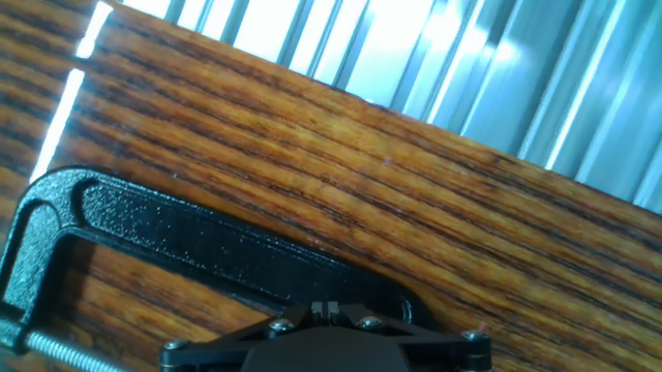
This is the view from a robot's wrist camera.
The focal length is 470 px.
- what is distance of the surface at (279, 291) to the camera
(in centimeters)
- Looks like 29.0 cm.
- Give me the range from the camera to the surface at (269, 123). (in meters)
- Looks like 0.297 m.
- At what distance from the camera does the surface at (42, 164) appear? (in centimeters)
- About 31.0 cm.
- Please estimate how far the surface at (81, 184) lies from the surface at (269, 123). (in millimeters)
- About 124 mm apart.
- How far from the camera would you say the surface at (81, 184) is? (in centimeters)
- That's 29.5 cm.
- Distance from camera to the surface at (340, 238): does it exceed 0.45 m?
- no
